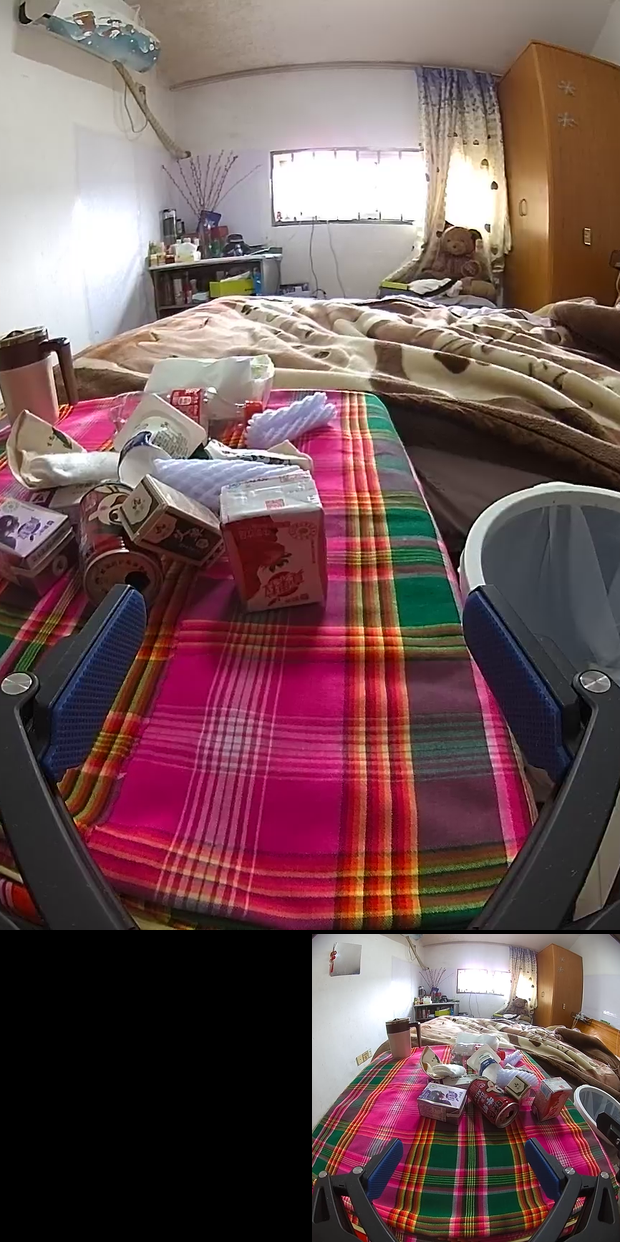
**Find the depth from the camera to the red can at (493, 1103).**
The depth is 8.2 inches.

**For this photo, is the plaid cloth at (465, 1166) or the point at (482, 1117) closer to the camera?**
That would be the plaid cloth at (465, 1166).

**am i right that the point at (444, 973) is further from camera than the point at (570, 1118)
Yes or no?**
yes

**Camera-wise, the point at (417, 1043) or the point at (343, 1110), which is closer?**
The point at (343, 1110) is closest.

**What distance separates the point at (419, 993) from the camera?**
The camera is 84.5 inches from the point at (419, 993).

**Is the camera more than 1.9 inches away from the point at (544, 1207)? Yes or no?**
yes

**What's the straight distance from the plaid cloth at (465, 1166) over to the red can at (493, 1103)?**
It's about 3.8 inches.

